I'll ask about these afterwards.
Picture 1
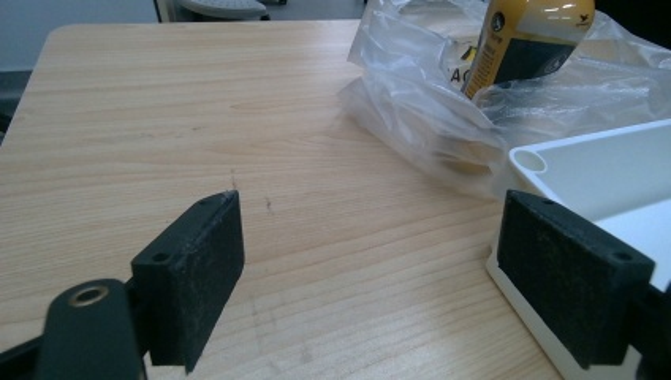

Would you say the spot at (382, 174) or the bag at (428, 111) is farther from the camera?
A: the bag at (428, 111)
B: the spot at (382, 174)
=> B
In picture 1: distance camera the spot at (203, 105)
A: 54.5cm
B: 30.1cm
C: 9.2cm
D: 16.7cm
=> B
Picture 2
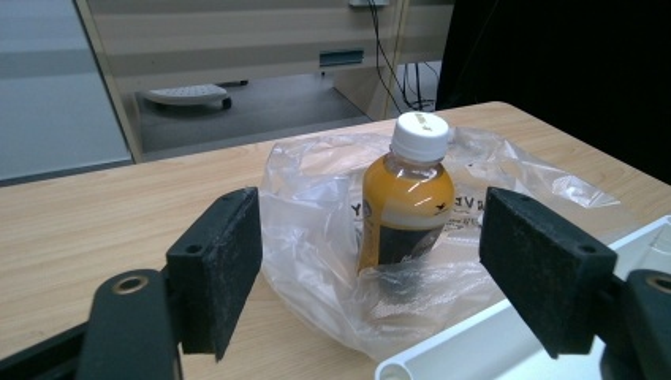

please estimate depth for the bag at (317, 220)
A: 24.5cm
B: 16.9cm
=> A
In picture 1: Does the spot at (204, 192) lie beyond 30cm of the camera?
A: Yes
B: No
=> B
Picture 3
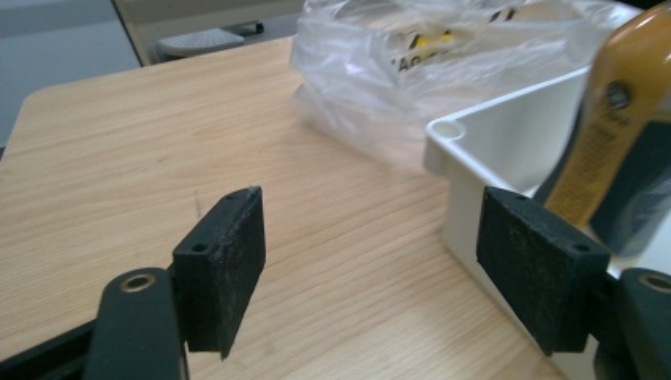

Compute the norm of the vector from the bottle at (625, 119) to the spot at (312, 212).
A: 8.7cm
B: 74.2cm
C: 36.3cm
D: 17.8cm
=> D
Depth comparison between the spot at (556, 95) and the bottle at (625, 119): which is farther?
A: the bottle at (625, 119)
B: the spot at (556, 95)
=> B
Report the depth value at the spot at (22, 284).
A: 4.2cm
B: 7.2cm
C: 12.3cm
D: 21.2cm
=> D
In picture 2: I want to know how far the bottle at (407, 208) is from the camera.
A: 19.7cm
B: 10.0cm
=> A
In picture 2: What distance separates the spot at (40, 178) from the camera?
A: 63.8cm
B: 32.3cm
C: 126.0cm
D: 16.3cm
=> C
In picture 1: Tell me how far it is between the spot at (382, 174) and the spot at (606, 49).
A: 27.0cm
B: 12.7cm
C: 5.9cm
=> A
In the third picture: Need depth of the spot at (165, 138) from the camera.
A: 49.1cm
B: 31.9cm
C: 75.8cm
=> B
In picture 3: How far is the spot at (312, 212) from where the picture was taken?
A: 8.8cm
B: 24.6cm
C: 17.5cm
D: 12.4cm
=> B
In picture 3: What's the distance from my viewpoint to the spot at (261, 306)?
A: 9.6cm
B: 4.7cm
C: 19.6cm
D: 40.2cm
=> C
